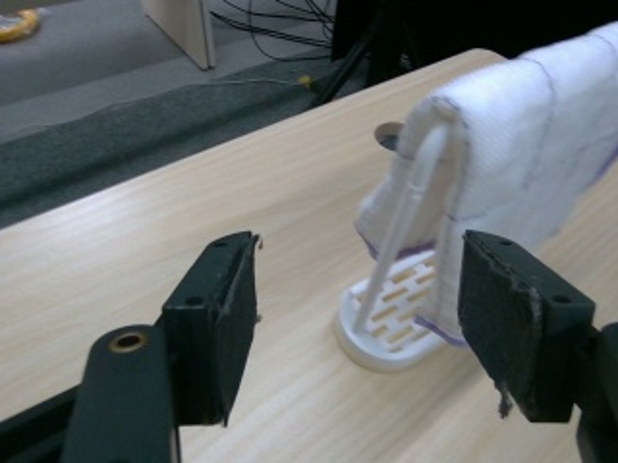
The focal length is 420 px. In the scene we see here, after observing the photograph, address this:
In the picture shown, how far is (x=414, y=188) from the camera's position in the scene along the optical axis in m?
0.158

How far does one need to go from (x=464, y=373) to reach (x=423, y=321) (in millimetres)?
92

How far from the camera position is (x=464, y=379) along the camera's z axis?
27.9cm

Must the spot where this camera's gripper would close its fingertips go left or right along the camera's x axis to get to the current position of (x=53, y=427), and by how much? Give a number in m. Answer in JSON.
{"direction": "left", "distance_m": 0.052}

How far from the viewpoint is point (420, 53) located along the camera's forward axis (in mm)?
1389

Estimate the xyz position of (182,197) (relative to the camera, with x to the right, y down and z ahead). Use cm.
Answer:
(-10.9, -2.9, 36.8)

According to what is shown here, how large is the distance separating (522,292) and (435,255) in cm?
10.5

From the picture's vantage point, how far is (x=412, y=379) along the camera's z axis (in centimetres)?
27.7

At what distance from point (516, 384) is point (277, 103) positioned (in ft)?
4.986

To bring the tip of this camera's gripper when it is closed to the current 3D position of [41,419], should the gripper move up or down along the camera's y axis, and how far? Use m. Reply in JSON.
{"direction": "down", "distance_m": 0.020}

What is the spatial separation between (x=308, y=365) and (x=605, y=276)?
260 millimetres

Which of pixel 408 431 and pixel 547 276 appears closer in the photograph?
pixel 547 276

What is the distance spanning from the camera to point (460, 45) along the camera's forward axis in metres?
1.275

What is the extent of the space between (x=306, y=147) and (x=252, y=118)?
3.579 feet

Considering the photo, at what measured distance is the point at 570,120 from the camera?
0.161m

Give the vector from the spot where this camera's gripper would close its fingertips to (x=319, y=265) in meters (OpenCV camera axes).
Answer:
(-0.006, 0.019, 0.218)

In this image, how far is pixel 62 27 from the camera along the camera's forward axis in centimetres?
175.4

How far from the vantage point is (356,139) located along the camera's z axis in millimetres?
430

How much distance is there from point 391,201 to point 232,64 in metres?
1.632

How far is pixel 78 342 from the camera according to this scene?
0.282 meters

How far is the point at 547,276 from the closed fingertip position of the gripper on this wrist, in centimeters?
4.8

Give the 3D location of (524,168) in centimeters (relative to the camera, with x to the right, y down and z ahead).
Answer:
(8.3, -2.4, 15.7)

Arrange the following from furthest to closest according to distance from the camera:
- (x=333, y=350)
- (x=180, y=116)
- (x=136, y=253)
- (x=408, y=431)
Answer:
(x=180, y=116)
(x=136, y=253)
(x=333, y=350)
(x=408, y=431)

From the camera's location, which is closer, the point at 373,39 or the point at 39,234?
the point at 39,234

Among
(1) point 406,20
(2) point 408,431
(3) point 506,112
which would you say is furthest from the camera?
(1) point 406,20

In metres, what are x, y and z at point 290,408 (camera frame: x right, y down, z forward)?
(-0.011, 0.111, 0.262)

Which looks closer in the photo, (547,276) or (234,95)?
(547,276)
